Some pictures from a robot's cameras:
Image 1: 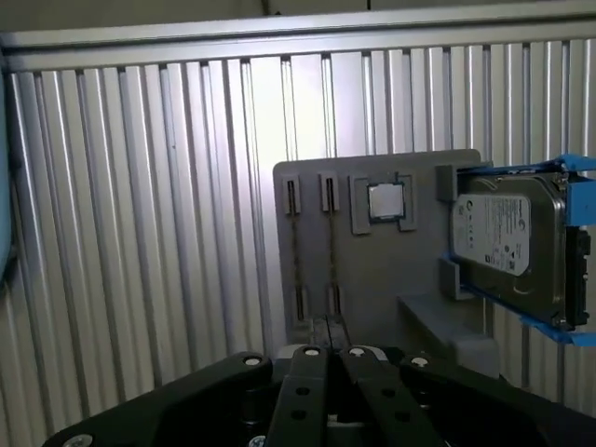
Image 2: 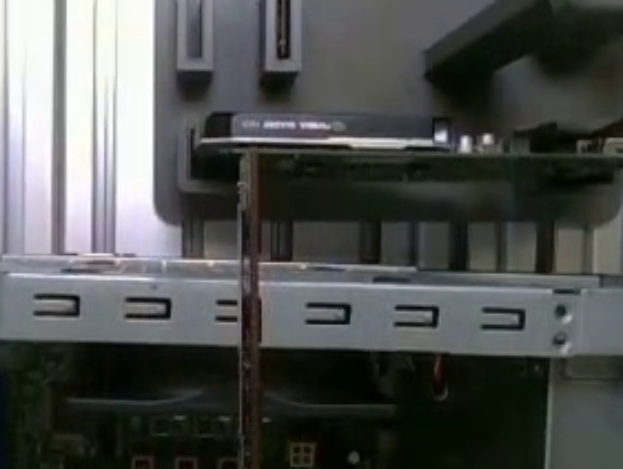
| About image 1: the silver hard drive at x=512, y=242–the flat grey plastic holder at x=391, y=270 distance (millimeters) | 126 |
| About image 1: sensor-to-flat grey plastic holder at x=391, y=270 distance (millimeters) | 370 |
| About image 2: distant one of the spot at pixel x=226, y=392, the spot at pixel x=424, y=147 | spot at pixel x=424, y=147 |
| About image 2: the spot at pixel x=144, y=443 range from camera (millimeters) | 363 |
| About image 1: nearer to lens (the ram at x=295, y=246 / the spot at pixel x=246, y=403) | spot at pixel x=246, y=403 |
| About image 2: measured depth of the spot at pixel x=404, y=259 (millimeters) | 397 |
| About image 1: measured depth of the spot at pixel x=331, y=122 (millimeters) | 360 |
